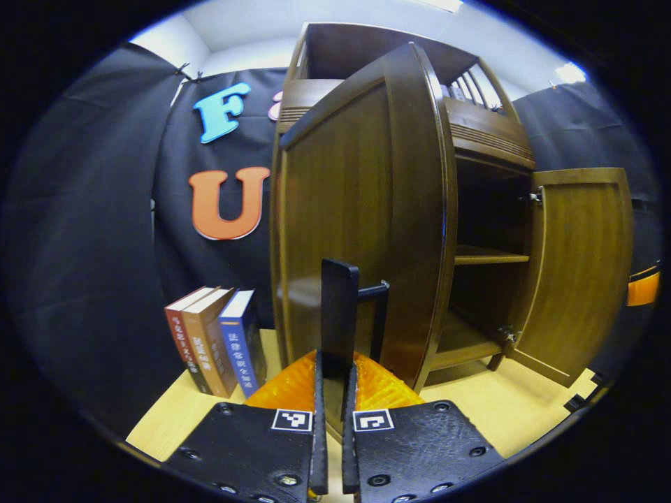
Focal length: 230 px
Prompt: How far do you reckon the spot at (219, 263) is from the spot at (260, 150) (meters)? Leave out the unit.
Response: 0.491

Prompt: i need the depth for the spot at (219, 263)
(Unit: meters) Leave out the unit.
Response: 0.741

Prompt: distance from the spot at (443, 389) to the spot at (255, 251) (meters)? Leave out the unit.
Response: 0.746

